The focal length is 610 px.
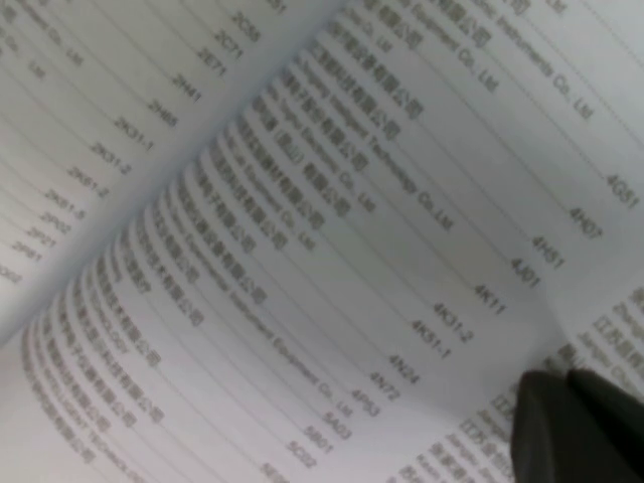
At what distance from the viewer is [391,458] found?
0.409 ft

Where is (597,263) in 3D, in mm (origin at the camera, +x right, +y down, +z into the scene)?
(53, 2, 117)

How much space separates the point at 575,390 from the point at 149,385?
0.084 meters

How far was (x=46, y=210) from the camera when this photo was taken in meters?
0.138

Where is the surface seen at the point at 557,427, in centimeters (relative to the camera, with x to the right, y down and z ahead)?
(3.6, 2.6, 9.3)

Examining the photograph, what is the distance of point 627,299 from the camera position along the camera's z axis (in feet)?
0.383

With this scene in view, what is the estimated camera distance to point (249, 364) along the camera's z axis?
126 mm

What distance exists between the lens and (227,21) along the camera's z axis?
12.6cm

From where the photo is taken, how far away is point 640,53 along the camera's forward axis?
113 mm

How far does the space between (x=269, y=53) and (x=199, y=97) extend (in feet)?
0.057

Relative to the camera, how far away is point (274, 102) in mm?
128

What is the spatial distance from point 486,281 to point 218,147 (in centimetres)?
6.2

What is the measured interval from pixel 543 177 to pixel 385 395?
53 mm

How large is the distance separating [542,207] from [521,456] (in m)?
0.047

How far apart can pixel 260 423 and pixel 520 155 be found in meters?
0.075

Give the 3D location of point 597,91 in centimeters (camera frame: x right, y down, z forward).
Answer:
(5.2, -3.0, 11.5)

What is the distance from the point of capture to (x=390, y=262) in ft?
0.396

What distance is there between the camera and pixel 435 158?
11.9cm
